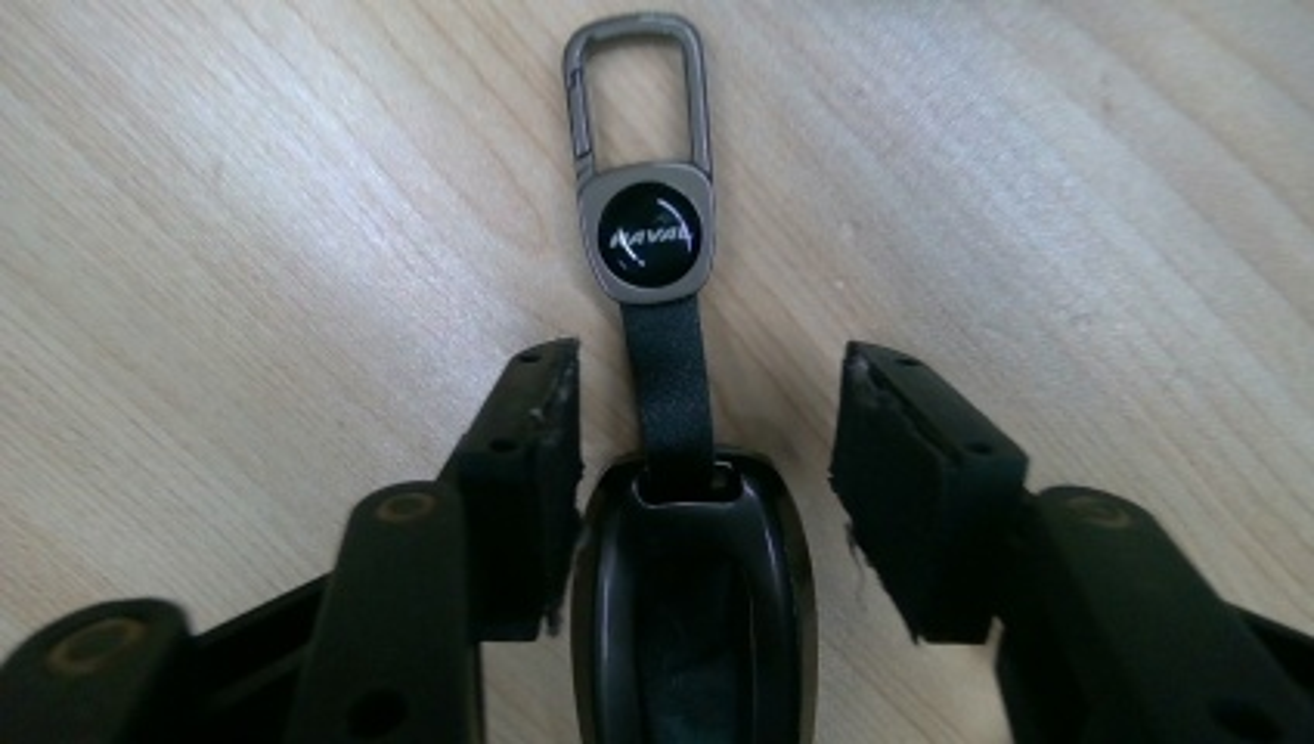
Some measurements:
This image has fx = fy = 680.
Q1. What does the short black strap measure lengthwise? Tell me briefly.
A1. I'd say 2.6 centimeters.

